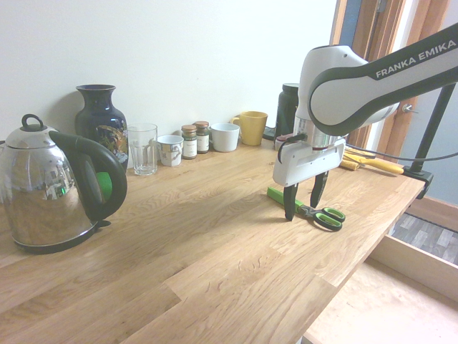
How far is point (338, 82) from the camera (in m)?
0.39
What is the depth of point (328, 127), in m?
0.42
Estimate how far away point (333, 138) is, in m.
0.54
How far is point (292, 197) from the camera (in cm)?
58.6
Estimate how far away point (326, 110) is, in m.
0.40
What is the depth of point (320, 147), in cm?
55.5
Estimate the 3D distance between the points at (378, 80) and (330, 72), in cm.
6.7
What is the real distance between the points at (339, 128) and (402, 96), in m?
0.09
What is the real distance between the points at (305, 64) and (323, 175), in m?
0.25
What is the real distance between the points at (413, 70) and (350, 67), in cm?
7.7
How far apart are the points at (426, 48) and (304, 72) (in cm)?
21.6
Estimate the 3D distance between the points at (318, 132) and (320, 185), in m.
0.16
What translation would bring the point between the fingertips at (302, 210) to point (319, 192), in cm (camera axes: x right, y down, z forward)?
4.0, -4.2, -0.1
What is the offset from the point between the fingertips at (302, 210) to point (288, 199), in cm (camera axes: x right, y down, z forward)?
-4.3, -3.0, -4.8
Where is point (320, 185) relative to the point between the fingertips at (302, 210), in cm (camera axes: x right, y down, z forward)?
3.9, -5.9, -0.7
